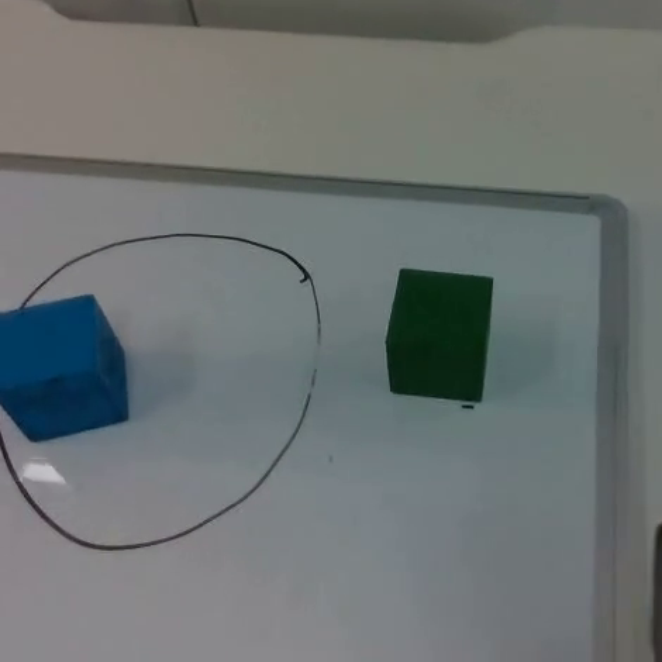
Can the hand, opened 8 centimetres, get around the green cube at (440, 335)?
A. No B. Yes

B. Yes

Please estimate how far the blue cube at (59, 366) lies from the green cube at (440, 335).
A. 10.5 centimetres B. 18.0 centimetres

B. 18.0 centimetres

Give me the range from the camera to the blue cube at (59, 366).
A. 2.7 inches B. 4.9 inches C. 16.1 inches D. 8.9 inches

C. 16.1 inches

